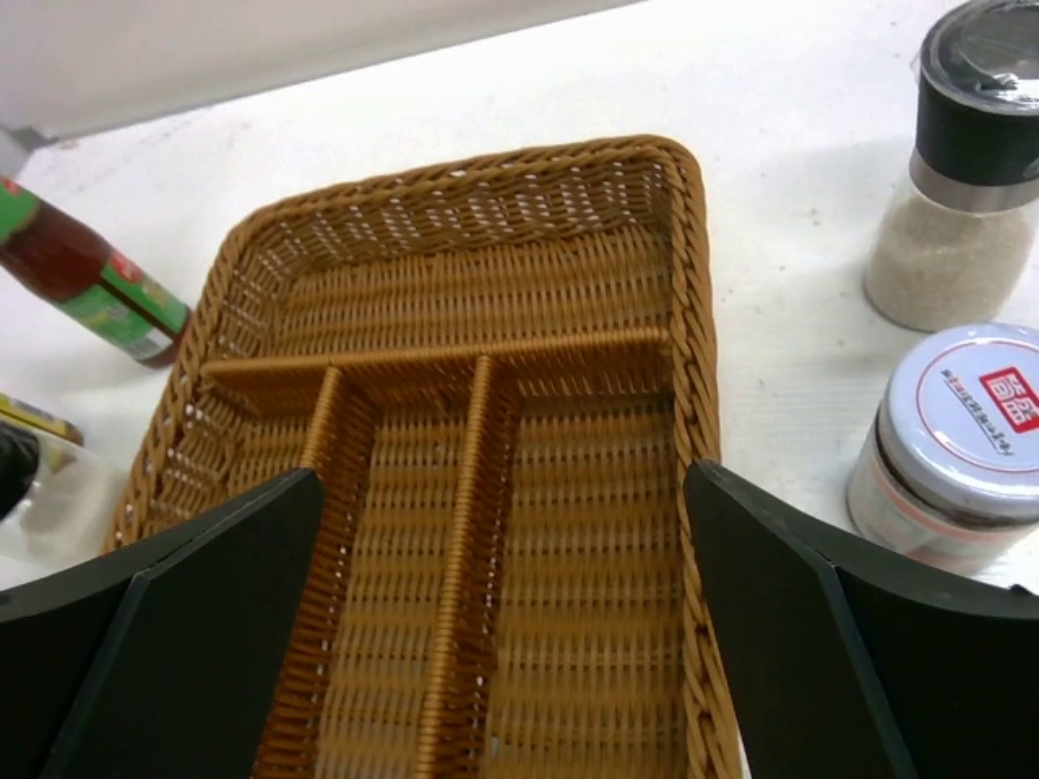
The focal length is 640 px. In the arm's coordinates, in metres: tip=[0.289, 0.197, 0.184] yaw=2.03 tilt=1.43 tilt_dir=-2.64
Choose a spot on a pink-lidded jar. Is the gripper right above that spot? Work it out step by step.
Pink-lidded jar: at (957, 447)
Spot straight below the gripper: (623, 620)
Error right in the image ~ 0.118 m
Error up in the image ~ 0.023 m
Image right, in the arm's axes = (cos(yaw), sin(yaw)) = (cos(2.03), sin(2.03)) = (-0.443, 0.896)
Image up, in the arm's axes = (-sin(yaw), cos(yaw)) = (-0.896, -0.443)
Move = error right * image right + error up * image up = 0.118 * (-0.443, 0.896) + 0.023 * (-0.896, -0.443) = (-0.073, 0.096) m
Goal = tip + move = (0.289, 0.197) + (-0.073, 0.096) = (0.216, 0.293) m
Distance to move = sqrt((-0.073)**2 + 0.096**2) = 0.121 m
Lined up (within 0.02 m)? 0.121 >= 0.02, so no
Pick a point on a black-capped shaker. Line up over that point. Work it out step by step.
Black-capped shaker: at (966, 177)
Spot straight below the gripper: (623, 620)
Error right in the image ~ 0.153 m
Error up in the image ~ 0.125 m
Image right, in the arm's axes = (cos(yaw), sin(yaw)) = (cos(2.03), sin(2.03)) = (-0.443, 0.896)
Image up, in the arm's axes = (-sin(yaw), cos(yaw)) = (-0.896, -0.443)
Move = error right * image right + error up * image up = 0.153 * (-0.443, 0.896) + 0.125 * (-0.896, -0.443) = (-0.180, 0.082) m
Goal = tip + move = (0.289, 0.197) + (-0.180, 0.082) = (0.109, 0.279) m
Distance to move = sqrt((-0.180)**2 + 0.082**2) = 0.198 m
Lined up already (within 0.02 m)? 0.198 >= 0.02, so no
